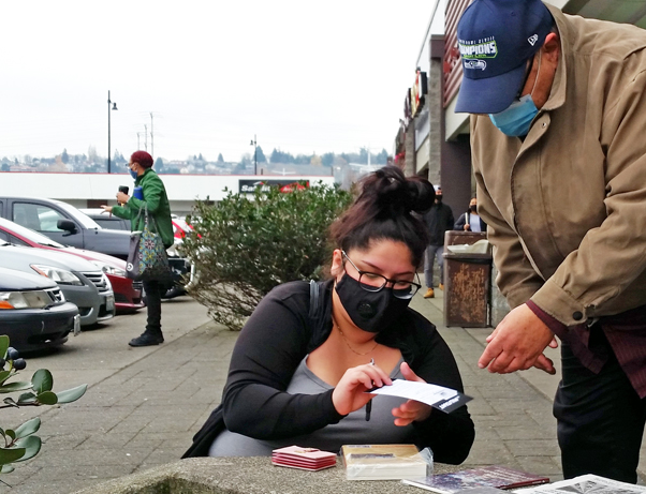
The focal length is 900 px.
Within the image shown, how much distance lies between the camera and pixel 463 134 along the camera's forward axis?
60.4 ft

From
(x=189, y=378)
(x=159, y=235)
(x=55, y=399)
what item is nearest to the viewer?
(x=55, y=399)

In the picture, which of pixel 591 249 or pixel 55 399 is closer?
pixel 55 399

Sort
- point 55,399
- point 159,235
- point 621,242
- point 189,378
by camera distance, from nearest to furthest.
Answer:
point 55,399 → point 621,242 → point 189,378 → point 159,235

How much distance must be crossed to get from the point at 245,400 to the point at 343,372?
0.45 meters

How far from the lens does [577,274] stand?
2.30 meters

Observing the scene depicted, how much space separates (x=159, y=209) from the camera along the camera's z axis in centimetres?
935

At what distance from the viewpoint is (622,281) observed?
7.49 feet

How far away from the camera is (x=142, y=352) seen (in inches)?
354

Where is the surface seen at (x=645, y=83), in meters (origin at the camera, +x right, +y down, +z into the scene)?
(0.83, -0.42, 2.31)

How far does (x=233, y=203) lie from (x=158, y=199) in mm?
1053

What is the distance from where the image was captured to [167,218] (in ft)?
31.2

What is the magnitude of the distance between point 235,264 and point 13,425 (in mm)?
4332

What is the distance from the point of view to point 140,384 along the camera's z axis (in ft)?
23.5

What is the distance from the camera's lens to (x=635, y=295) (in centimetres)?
249

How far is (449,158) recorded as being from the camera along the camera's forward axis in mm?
19285

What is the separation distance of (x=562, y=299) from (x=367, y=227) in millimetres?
844

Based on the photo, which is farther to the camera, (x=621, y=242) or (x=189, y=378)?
(x=189, y=378)

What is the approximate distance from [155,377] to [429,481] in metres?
5.43

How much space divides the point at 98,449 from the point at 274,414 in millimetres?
2624

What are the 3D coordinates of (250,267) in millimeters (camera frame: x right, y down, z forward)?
(-780, 221, 9779)

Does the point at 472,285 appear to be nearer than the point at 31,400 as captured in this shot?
No

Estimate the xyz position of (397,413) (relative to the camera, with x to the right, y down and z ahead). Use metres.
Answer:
(0.22, 0.50, 2.71)
